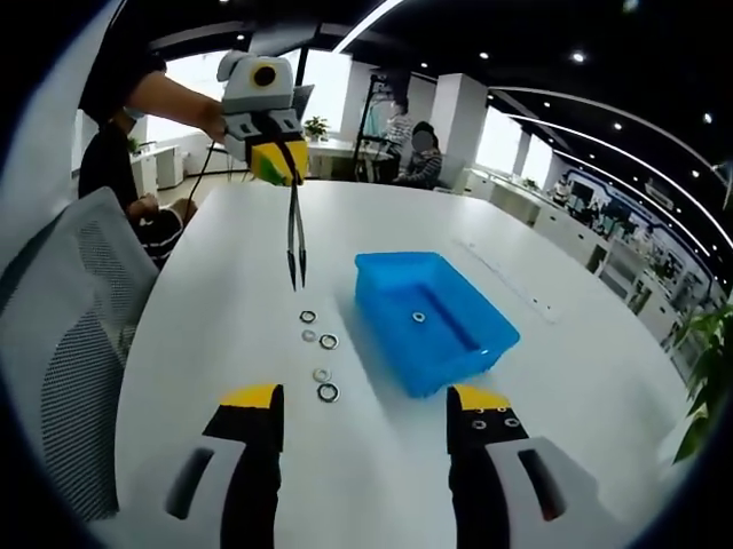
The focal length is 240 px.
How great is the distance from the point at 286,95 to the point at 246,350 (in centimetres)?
26.4

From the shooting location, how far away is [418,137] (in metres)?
1.920

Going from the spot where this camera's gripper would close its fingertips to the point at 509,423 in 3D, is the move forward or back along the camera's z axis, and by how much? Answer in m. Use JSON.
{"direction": "back", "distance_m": 0.060}

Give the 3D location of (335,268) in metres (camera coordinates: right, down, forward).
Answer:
(-0.046, -0.016, 0.342)

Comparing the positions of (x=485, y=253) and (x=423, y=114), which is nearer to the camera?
(x=485, y=253)

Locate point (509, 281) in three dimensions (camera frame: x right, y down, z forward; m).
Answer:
(0.269, 0.005, 0.406)

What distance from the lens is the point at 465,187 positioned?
345.3 cm

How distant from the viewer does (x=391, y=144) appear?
2.103 m

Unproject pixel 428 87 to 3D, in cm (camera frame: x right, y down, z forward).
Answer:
(121.7, -382.4, 358.0)

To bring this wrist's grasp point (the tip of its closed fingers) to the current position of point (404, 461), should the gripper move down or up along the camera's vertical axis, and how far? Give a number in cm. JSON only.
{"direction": "down", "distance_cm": 7.5}

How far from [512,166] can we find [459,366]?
6.449 meters

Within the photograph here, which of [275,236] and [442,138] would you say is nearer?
[275,236]

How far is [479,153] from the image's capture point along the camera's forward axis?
429.7cm

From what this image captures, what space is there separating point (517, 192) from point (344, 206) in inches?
118.44

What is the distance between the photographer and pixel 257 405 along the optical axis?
0.082 meters

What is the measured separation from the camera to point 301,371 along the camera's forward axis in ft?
0.648

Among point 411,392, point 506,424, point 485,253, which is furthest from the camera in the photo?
point 485,253

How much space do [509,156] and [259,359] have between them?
251.30 inches

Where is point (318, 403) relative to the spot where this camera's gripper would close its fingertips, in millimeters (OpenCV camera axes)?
(-43, 39, 50)

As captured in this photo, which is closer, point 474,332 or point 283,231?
point 474,332

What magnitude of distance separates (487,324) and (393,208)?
1.517ft

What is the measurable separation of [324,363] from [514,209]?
135.15 inches

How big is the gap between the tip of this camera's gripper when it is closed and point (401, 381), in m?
0.090

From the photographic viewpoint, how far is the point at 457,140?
3.570 metres

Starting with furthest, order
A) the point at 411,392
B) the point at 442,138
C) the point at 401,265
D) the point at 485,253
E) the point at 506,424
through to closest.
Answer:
1. the point at 442,138
2. the point at 485,253
3. the point at 401,265
4. the point at 411,392
5. the point at 506,424

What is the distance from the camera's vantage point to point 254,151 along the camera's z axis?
15.7 cm

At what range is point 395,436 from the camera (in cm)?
16.0
